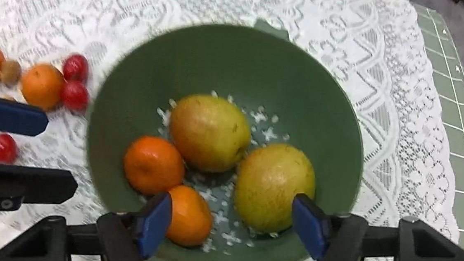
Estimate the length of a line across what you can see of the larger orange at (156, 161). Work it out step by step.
True span: about 4.5 cm
Opposite edges: (126, 177), (178, 151)
Apparent span = sqrt((178 - 126)^2 + (177 - 151)^2) = 58 px
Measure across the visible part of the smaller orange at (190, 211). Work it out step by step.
True span: about 4.3 cm
Opposite edges: (188, 246), (192, 188)
Apparent span = sqrt((192 - 188)^2 + (246 - 188)^2) = 58 px
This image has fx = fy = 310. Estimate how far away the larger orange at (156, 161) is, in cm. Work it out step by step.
Depth = focal length * true span / apparent span = 310 * 4.5 / 58 = 24.1 cm
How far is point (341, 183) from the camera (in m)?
0.22
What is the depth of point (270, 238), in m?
0.24
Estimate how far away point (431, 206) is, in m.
0.29
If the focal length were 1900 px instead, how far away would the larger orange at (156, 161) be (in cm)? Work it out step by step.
Depth = focal length * true span / apparent span = 1900 * 4.5 / 58 = 147.4 cm
